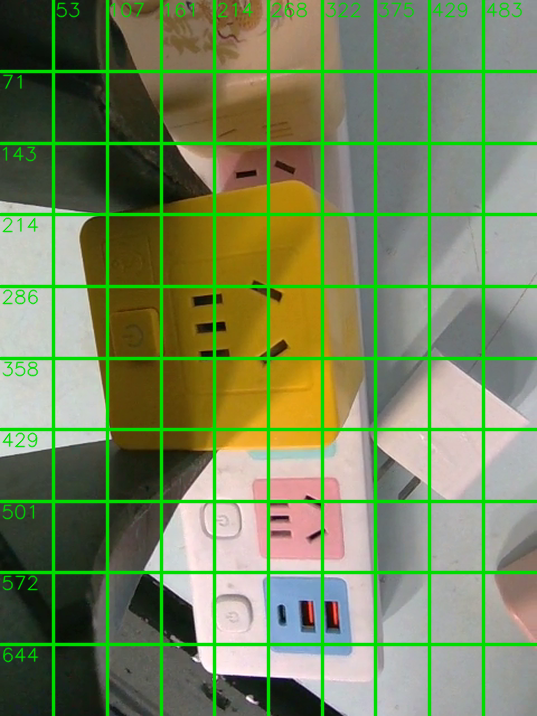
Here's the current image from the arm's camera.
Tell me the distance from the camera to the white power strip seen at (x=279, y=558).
7.7in
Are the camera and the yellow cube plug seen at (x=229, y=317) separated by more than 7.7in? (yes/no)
no
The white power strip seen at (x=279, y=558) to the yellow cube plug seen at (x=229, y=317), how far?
5.0in
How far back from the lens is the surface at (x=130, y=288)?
4.5in
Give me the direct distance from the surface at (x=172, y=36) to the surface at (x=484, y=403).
6.0in
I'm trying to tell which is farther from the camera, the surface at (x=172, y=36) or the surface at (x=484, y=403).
the surface at (x=484, y=403)
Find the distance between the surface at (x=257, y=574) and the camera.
7.8in
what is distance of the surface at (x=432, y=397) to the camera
7.0in
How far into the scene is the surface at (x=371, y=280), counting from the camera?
7.9in
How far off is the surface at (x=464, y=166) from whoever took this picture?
7.3in
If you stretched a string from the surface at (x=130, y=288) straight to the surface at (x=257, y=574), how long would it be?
5.4in
